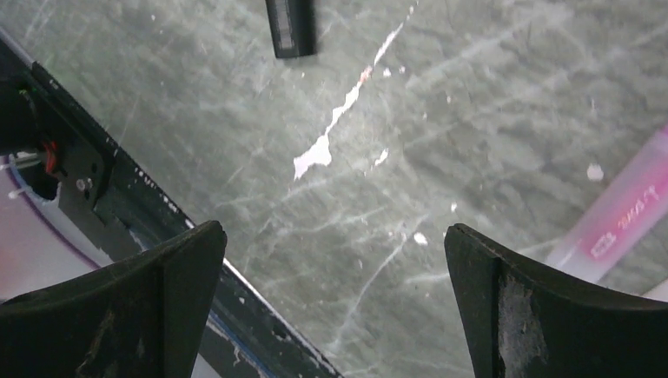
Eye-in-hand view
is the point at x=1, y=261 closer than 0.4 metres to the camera No.
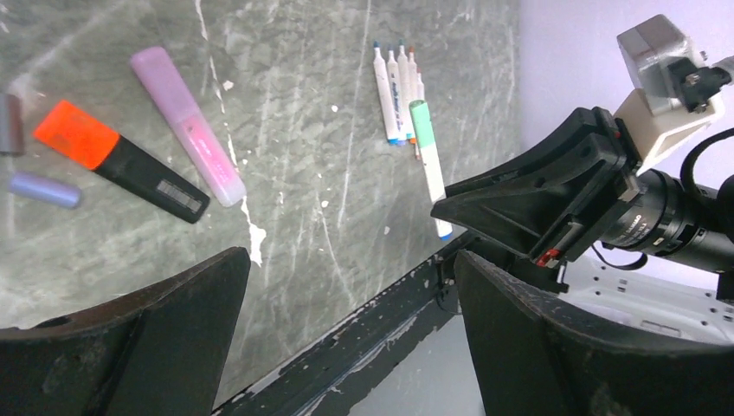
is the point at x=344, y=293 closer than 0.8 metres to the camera Yes.
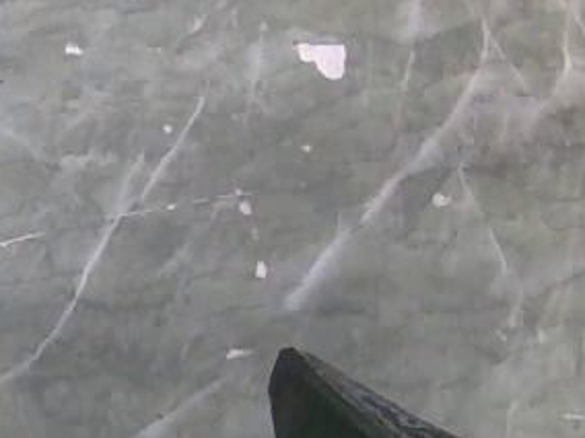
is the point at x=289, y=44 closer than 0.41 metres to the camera Yes.
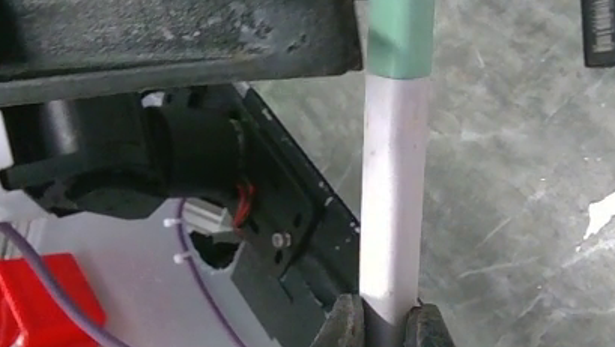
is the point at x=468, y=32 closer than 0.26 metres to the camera No.
